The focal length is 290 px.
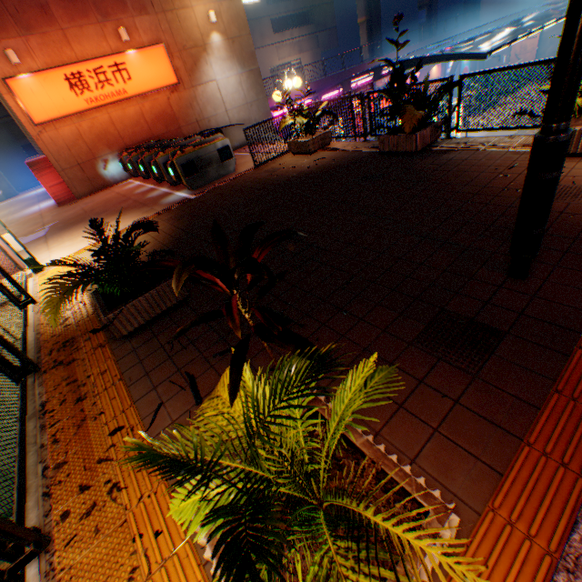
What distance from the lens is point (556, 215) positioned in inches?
146

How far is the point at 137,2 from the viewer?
12906 millimetres

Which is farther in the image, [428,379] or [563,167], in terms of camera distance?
[563,167]

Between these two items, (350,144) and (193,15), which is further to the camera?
(193,15)

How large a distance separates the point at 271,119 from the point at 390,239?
282 inches

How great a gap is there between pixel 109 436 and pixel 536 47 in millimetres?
52741

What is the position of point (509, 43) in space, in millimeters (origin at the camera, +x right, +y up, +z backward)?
(12084, 13692, -16078)

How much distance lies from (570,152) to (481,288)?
3.74 m

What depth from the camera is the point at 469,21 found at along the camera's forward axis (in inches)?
1980

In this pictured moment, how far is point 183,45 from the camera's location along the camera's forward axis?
14.5 m

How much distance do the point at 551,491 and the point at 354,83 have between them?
26.9 metres

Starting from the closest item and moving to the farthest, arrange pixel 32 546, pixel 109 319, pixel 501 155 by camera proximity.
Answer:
pixel 32 546 → pixel 109 319 → pixel 501 155

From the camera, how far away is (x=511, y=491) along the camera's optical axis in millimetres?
1743

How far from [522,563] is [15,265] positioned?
33.1 ft

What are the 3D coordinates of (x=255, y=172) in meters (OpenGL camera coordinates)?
(-1.13, 3.84, -9.41)

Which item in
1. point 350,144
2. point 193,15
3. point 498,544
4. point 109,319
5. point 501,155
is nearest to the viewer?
point 498,544

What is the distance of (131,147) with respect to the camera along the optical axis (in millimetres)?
14523

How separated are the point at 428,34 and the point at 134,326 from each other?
61797mm

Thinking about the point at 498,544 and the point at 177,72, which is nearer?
the point at 498,544

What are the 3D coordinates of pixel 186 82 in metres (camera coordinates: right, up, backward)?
(-5.40, 10.82, -15.09)

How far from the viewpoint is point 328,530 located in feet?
4.04

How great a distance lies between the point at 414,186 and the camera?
5.47 metres

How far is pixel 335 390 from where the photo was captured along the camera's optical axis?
2574mm
